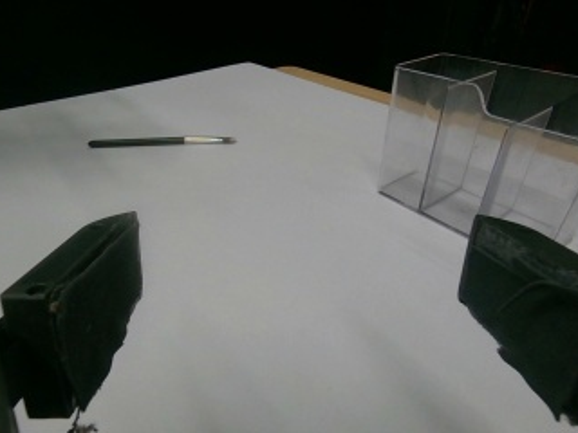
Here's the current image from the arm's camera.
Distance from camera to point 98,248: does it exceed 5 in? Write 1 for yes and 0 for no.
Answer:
0
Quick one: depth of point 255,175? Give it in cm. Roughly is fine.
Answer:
36 cm.
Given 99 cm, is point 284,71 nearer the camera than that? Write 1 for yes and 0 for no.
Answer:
1
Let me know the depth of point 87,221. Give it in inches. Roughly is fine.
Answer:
12 in.
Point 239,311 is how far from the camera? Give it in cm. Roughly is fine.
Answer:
22 cm.
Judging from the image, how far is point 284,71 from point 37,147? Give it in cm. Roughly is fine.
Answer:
44 cm.
